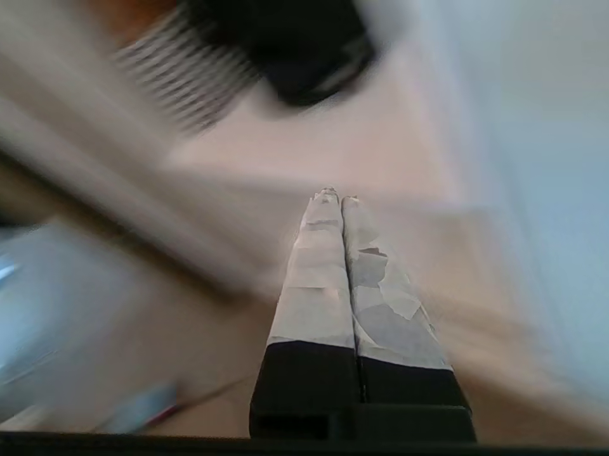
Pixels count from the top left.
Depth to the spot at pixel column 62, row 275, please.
About 2.117 m.
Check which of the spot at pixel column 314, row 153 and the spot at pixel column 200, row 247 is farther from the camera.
The spot at pixel column 200, row 247.
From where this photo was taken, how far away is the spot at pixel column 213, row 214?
About 1.029 m.
